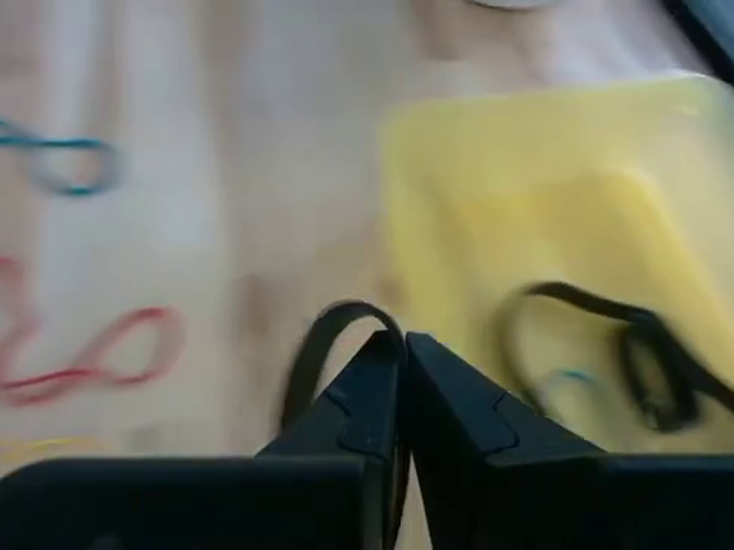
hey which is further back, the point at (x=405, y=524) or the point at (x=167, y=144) I think the point at (x=167, y=144).
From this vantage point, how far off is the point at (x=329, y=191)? The point at (x=329, y=191) sits about 11.0in away.
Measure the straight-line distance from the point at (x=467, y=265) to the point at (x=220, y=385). My estimate is 5.4in.
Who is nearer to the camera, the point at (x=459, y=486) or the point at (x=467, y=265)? the point at (x=459, y=486)
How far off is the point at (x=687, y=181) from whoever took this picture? Somewhere near 11.2in.
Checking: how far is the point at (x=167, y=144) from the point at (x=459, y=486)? 10.5in
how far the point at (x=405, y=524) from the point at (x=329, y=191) I'd say 6.7in.
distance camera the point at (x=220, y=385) The camera is 8.8in from the point at (x=220, y=385).
